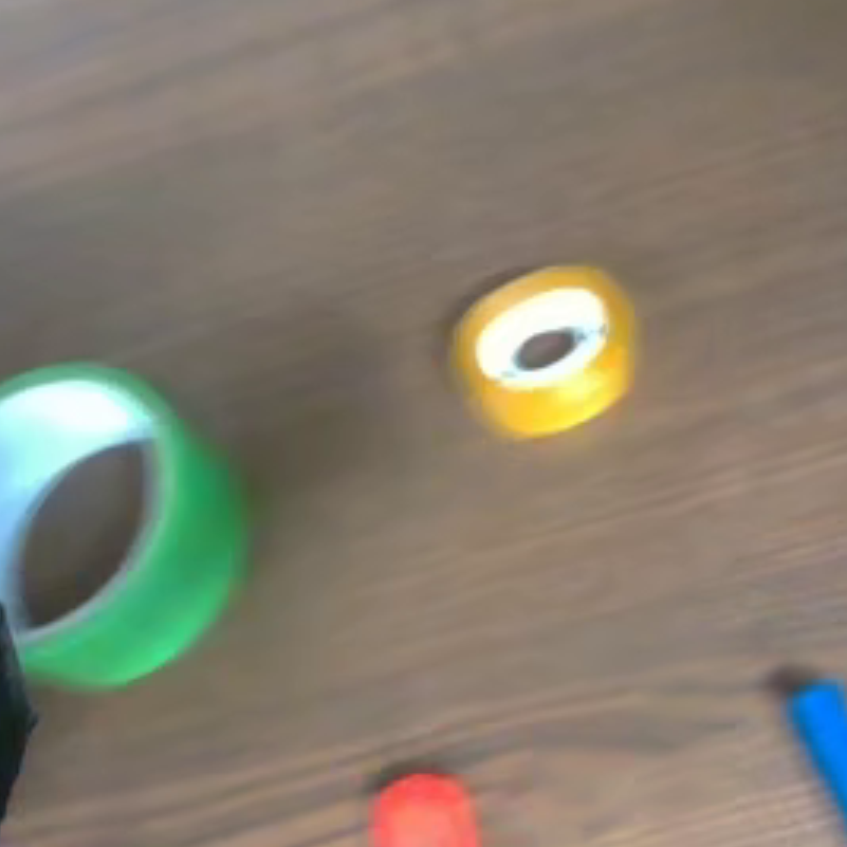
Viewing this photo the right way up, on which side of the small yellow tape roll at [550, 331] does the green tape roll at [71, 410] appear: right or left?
left
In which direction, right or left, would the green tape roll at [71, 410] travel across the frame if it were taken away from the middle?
left
